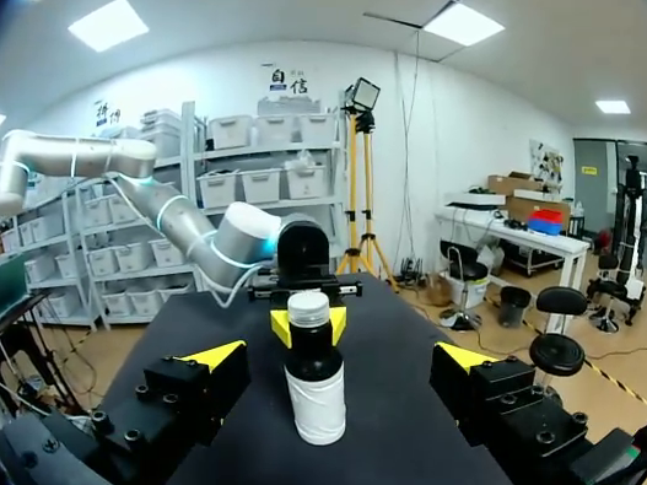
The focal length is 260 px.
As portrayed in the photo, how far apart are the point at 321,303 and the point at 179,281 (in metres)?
2.02

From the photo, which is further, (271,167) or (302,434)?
(271,167)

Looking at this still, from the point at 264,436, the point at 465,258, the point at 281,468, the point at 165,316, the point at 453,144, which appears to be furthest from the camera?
the point at 453,144

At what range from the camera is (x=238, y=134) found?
1.68 metres

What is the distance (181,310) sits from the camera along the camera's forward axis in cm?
66.0

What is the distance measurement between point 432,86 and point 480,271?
2141 mm

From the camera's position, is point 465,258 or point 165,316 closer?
point 165,316

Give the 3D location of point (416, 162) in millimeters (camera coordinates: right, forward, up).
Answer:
(965, 2510, 852)

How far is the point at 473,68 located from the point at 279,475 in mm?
3674

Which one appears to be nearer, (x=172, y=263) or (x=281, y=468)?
(x=281, y=468)

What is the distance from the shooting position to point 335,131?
1856 millimetres

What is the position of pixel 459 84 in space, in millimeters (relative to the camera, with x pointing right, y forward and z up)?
(1606, 2408, 1978)

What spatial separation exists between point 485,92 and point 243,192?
3.19m

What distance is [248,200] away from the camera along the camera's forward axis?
1751mm

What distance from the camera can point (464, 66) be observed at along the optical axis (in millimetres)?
2266

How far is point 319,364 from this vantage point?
22.8 cm

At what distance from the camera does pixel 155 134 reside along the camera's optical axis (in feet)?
4.92

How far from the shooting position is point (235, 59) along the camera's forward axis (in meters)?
1.98

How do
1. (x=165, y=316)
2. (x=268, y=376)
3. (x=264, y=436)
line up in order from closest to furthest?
(x=264, y=436) < (x=268, y=376) < (x=165, y=316)

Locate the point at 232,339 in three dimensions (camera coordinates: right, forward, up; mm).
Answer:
(-202, 515, -209)

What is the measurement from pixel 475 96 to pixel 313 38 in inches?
81.39

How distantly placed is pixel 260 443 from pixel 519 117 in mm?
4357

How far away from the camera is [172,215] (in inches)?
18.85
